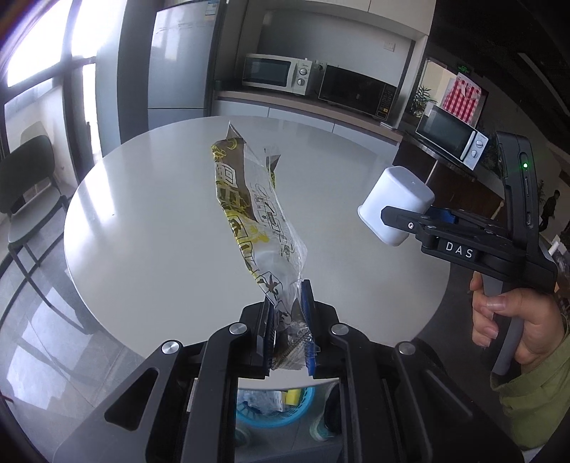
If I drew a straight line from pixel (373, 348) to the blue basket at (274, 406), how long would it be? Measure in centimetres. Don't use digits.
Answer: Sixty-nine centimetres
If I drew a straight line from pixel (292, 93) to the round white table at (150, 228), how long would it be? Measure in centimetres. Don't use digits.
Answer: One hundred thirty-four centimetres
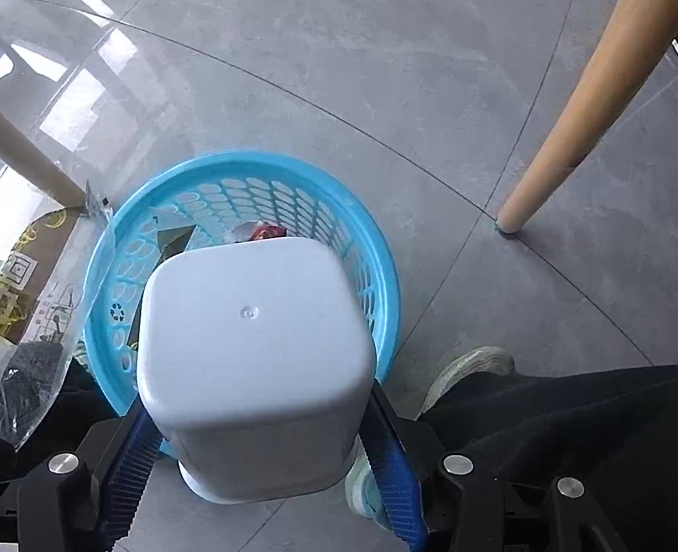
If I drew a straight line from the upturned white rounded-square plastic cup at (258, 359) to pixel (392, 167), how long would it be? Measure in centimetres. Don't use digits.
Answer: Fifty-five centimetres
If I drew a straight line from pixel (24, 372) to pixel (35, 353), how long would it be? Measure in centimetres. Don't use digits.
Answer: One centimetre
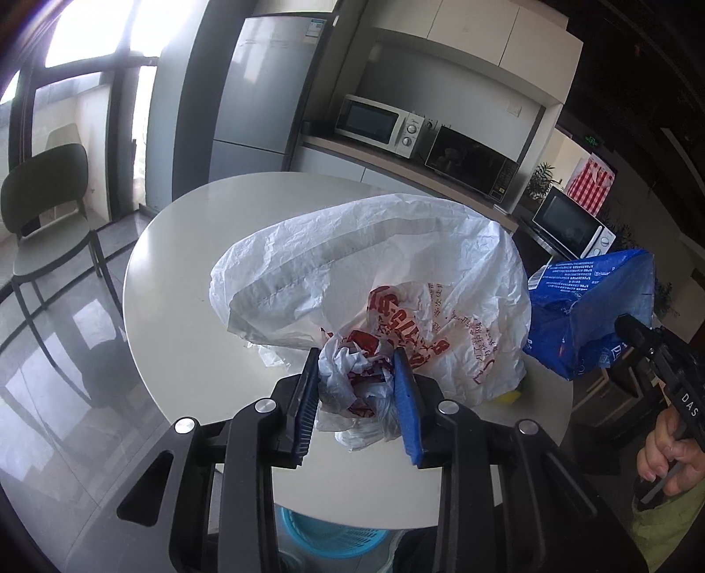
If I drew a straight line from the round white table at (176, 247) to pixel (337, 306), how long would it be? Measure in centimetres. Don't use digits.
Answer: Twenty-seven centimetres
If I drew a straight line from pixel (374, 253) to pixel (294, 393), how long would it be? Measure in centimetres. Don't use digits.
Answer: Seven centimetres
